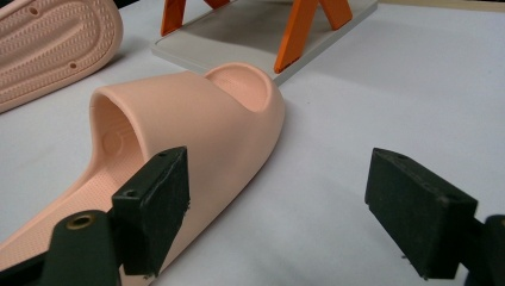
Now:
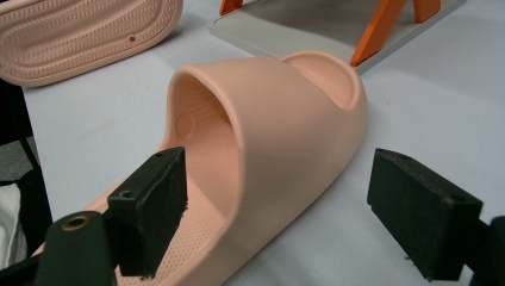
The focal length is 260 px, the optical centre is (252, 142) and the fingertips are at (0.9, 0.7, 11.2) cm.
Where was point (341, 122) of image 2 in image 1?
[251, 123]
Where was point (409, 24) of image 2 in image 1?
[326, 31]
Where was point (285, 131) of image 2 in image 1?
[192, 138]
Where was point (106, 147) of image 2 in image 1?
[45, 173]
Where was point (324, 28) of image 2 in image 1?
[255, 40]
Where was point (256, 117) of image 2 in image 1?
[161, 128]
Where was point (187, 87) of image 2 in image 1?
[108, 107]
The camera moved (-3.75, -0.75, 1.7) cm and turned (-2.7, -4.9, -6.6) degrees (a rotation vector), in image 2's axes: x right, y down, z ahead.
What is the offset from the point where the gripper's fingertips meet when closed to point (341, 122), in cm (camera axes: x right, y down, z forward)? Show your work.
In image 1: (251, 123)
Lens distortion: small
Corrected for the turn = (251, 123) rotated by (2.7, 4.9, 6.6) degrees = (276, 112)
Parallax in x = 276 - 341 = -65 px
Pixels from centre = 276 - 252 = 24 px
Depth = (focal length · move right - pixels from centre · move ahead) / parallax = (260 · (-3.75) - 24 · 1.7) / (-65) = (-975 - 40.8) / (-65) = -1015.8 / (-65) = 15.6 cm
Right of the camera = (x - centre x) · depth / focal length = (341 - 252) · 15.6 / 260 = 5.3 cm
Down from the camera = (y - centre y) · depth / focal length = (122 - 142) · 15.6 / 260 = -1.2 cm
From the fingertips = (right, down, depth) - fingertips = (5.3, -1.2, 15.6) - (0.9, 0.7, 11.2) = (4.4, -1.9, 4.4) cm
Would the fingertips close on that exact spot? no
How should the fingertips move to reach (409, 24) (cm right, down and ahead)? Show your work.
In image 1: (326, 31)
Lens distortion: small
Corrected for the turn = (326, 31) rotated by (2.7, 4.9, 6.6) degrees = (366, 24)
Parallax in x = 366 - 409 = -43 px
Pixels from centre = 366 - 252 = 114 px
Depth = (focal length · move right - pixels from centre · move ahead) / parallax = (260 · (-3.75) - 114 · 1.7) / (-43) = (-975 - 193.8) / (-43) = -1168.8 / (-43) = 27.2 cm
Right of the camera ≈ 16.6 cm
Down from the camera ≈ -12.5 cm
From the fingertips = (right, down, depth) - fingertips = (16.6, -12.5, 27.2) - (0.9, 0.7, 11.2) = (15.7, -13.2, 16.0) cm
Would the fingertips close on that exact spot? no
